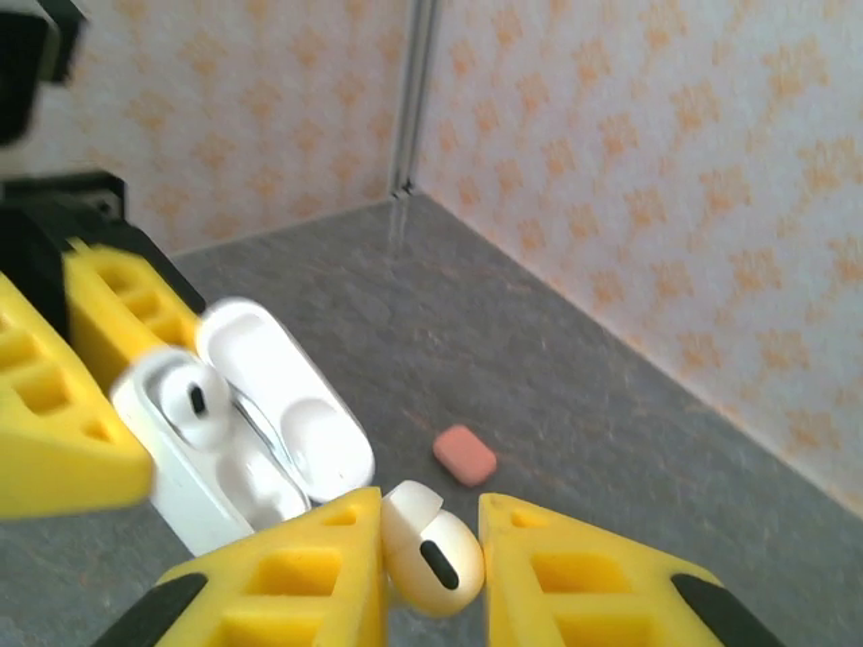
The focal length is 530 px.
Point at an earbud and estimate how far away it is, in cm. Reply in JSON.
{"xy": [434, 553], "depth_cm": 8.4}
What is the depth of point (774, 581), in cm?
47.6
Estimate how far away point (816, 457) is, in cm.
58.3
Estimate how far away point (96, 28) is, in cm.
56.8
